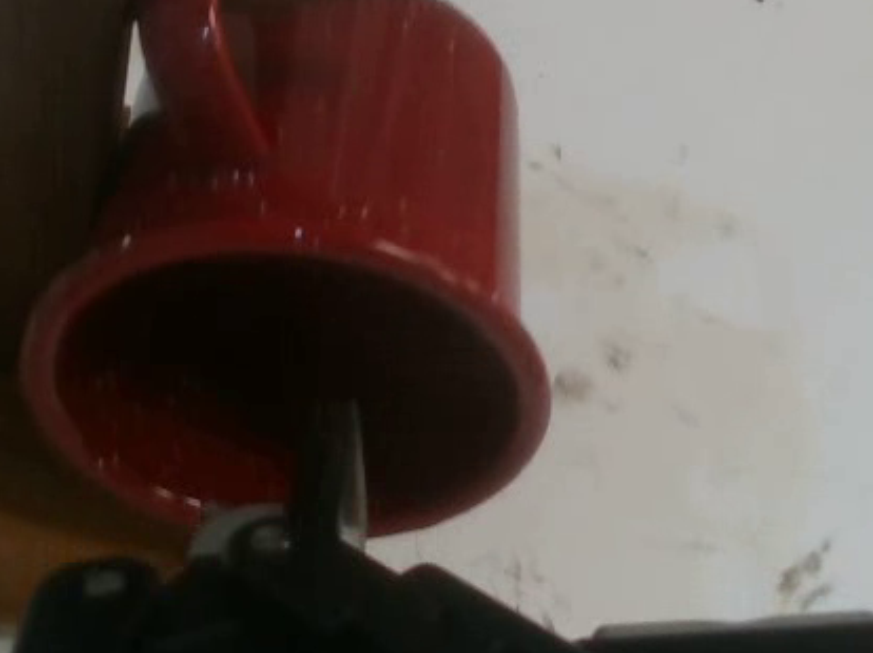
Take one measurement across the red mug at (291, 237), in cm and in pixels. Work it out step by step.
Real span ≈ 8.0 cm
Edges: (116, 183), (515, 308)
Apparent span = sqrt((515 - 116)^2 + (308 - 183)^2) = 418 px
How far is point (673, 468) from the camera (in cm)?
36.3
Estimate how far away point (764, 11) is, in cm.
50.3
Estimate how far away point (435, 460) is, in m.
0.28
